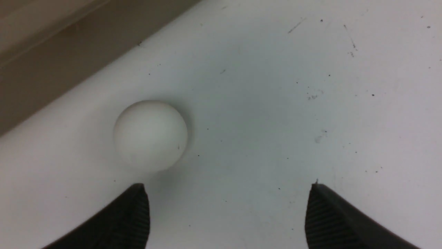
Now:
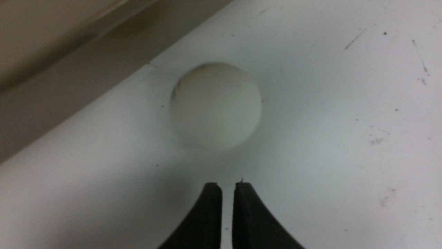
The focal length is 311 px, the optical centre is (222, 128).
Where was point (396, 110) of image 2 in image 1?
[329, 75]
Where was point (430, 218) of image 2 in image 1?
[354, 151]
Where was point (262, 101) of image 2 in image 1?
[224, 71]
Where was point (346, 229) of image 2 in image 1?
[287, 158]
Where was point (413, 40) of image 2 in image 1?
[344, 25]
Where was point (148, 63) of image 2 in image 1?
[139, 47]
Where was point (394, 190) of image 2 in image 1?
[325, 131]
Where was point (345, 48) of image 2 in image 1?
[289, 32]
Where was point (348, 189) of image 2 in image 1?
[289, 131]
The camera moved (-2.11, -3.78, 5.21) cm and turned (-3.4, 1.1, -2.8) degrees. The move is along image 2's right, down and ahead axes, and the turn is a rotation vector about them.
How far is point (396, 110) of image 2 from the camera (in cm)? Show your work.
Same point in image 1: (329, 75)
Lens distortion: small
With the camera's turn undone = (329, 75) rotated by (3.4, -1.1, 2.8) degrees = (326, 61)
Parallax in x = 326 - 396 = -70 px
Pixels from centre = 326 - 222 = 104 px
Depth = (focal length * move right - pixels from centre * move ahead) / parallax = (311 * (-2.11) - 104 * 5.21) / (-70) = (-656.21 - 541.84) / (-70) = -1198.05 / (-70) = 17.1 cm
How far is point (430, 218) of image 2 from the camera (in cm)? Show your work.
Same point in image 1: (354, 151)
Lens distortion: small
With the camera's turn undone = (354, 151) rotated by (3.4, -1.1, 2.8) degrees = (346, 139)
Parallax in x = 346 - 430 = -84 px
Pixels from centre = 346 - 222 = 124 px
Depth = (focal length * move right - pixels from centre * move ahead) / parallax = (311 * (-2.11) - 124 * 5.21) / (-84) = (-656.21 - 646.04) / (-84) = -1302.25 / (-84) = 15.5 cm
